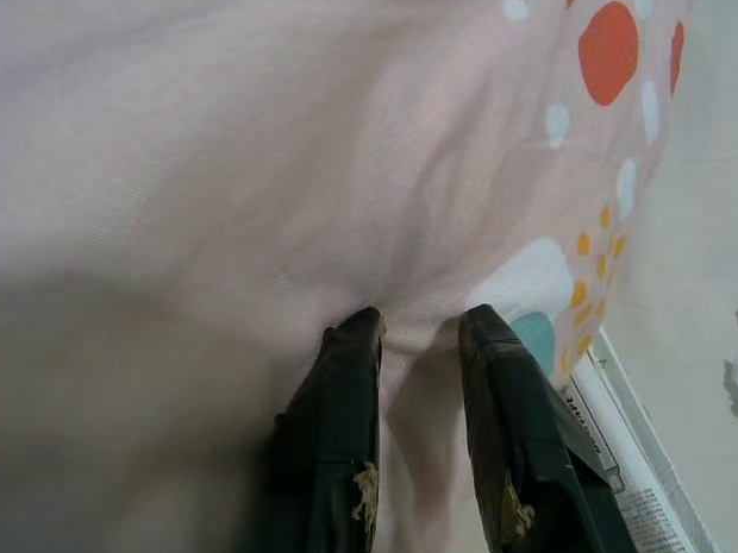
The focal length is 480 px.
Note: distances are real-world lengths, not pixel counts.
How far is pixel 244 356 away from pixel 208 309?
1.1 centimetres

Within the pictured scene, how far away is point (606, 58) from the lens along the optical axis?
12.5cm

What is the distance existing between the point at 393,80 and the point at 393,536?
9.0cm

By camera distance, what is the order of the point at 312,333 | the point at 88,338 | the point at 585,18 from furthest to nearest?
1. the point at 585,18
2. the point at 312,333
3. the point at 88,338

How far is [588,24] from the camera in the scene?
0.119 meters

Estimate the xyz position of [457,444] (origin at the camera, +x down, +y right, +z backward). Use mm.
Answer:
(38, 20, -109)

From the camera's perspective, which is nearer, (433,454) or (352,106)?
(352,106)

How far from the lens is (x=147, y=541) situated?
6.8 centimetres

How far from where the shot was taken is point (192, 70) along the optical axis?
68mm

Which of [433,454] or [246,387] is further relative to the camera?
[433,454]

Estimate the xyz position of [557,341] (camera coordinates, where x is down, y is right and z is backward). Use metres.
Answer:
(0.017, 0.050, -0.129)

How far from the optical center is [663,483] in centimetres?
18.7

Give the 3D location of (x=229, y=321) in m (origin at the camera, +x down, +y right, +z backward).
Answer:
(0.007, -0.023, -0.080)

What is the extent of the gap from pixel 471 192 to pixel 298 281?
0.138ft

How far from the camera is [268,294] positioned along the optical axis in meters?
0.084

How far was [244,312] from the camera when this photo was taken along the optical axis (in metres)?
0.081

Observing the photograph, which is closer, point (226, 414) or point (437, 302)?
point (226, 414)

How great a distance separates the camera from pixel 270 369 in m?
0.085

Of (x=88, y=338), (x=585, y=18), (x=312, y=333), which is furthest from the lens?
(x=585, y=18)

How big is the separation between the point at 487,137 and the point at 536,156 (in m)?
0.020

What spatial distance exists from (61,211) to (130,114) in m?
0.016

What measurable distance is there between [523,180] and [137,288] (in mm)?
85

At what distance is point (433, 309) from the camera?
4.08 inches
